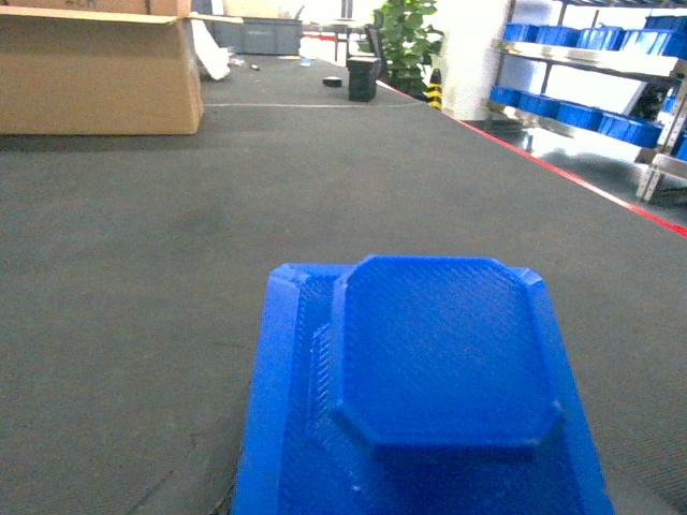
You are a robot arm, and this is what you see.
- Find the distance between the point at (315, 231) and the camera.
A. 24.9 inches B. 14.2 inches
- A.
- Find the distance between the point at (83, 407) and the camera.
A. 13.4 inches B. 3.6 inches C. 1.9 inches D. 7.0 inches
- A.
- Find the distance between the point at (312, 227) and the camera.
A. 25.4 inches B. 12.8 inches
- A.
